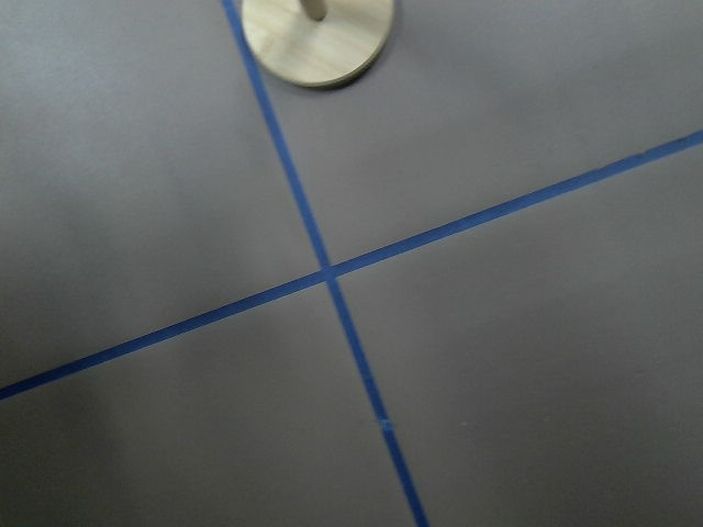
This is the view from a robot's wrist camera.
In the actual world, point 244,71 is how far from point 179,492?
about 36.9 centimeters
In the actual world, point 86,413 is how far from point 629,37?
about 55.4 centimeters
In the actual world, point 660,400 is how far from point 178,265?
about 40.8 centimeters
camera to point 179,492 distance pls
about 44.8 centimeters
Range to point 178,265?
about 44.5 centimeters
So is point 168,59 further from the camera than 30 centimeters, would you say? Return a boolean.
true
